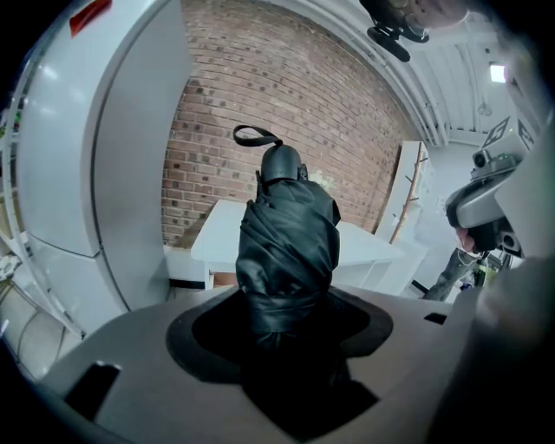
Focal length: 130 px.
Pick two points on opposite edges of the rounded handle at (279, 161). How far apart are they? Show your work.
True size ≈ 3.3 cm
Endpoints: (261, 163), (300, 159)
Apparent size = √((300 - 261)² + (163 - 159)²) = 39 px
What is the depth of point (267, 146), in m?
0.75
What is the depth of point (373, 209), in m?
1.34
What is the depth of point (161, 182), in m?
0.56
